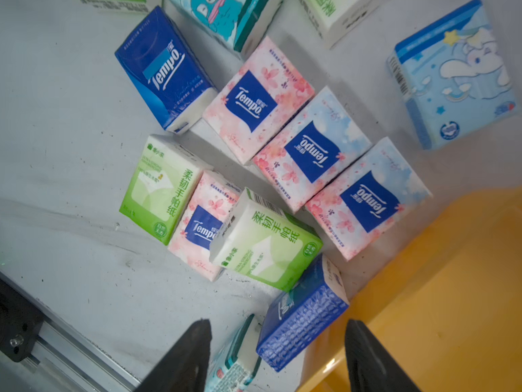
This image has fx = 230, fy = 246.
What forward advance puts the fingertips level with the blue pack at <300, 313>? 4.8 cm
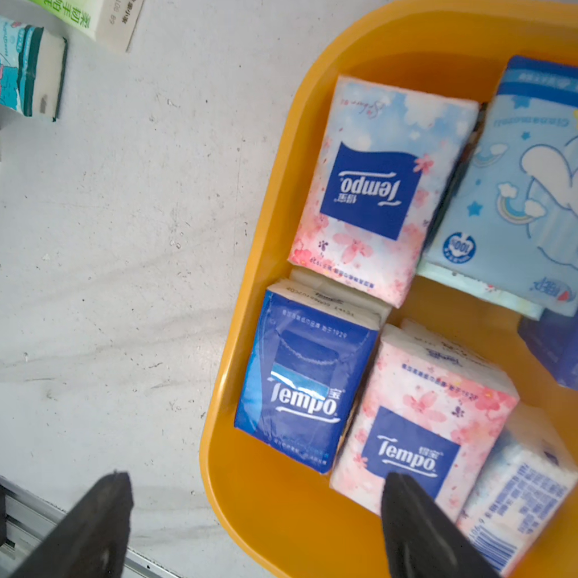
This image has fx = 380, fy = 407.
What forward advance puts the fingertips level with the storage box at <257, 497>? 7.7 cm
